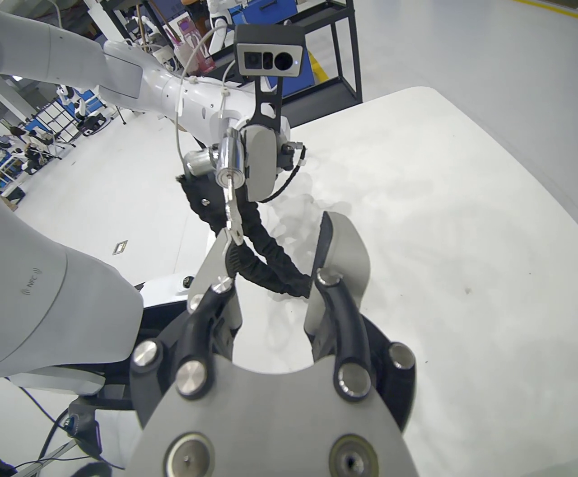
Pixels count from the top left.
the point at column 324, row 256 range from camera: 10 centimetres
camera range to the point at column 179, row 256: 141 centimetres
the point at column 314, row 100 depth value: 111 centimetres
